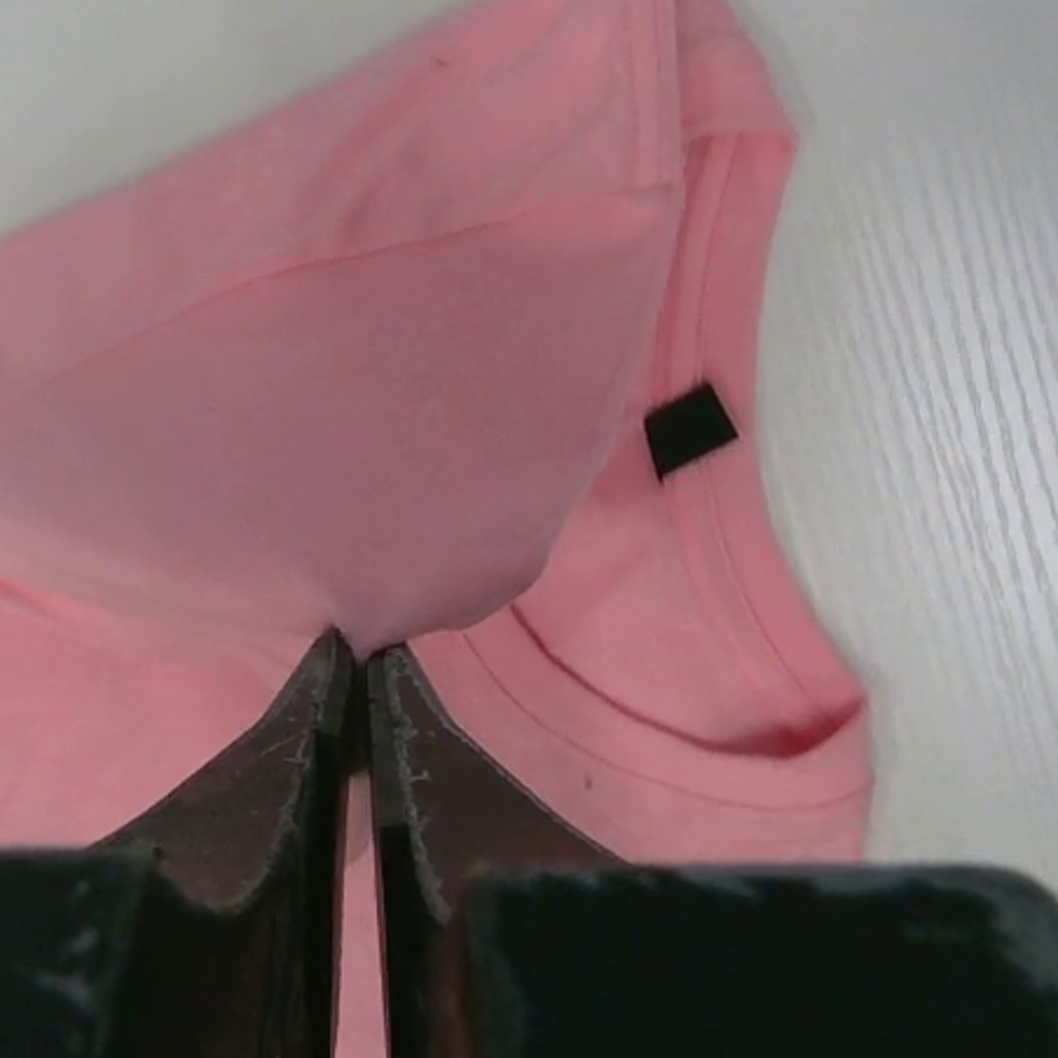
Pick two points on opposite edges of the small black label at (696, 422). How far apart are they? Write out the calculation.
Physical size ≈ 2.1 cm
Endpoints: (648, 449), (724, 408)
Size in pixels = sqrt((724 - 648)^2 + (449 - 408)^2) = 86 px
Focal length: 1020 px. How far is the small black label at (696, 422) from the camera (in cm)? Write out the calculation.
Distance from the camera = focal length * physical size / size in pixels = 1020 * 2.1 / 86 = 24.9 cm
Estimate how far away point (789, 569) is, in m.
0.25
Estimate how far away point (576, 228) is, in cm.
24.7
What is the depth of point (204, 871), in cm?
6.7
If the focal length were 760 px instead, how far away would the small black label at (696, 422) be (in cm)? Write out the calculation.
Distance from the camera = focal length * physical size / size in pixels = 760 * 2.1 / 86 = 18.6 cm
